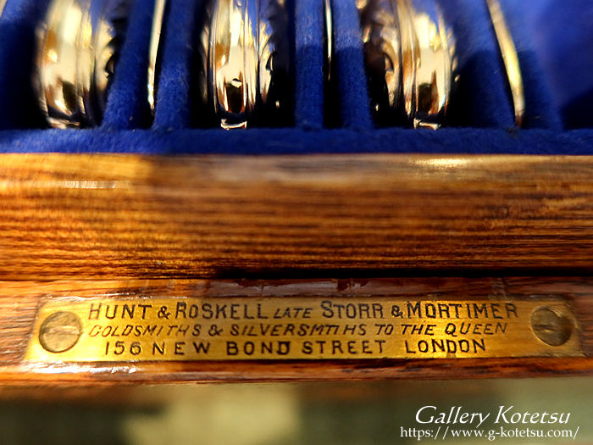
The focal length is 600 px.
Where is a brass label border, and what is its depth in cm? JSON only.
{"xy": [300, 330], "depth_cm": 7.2}
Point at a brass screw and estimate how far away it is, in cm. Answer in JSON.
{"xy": [60, 331], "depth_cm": 7.2}
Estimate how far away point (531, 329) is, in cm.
7.4
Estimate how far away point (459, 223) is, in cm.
7.1
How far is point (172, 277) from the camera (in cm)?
7.6
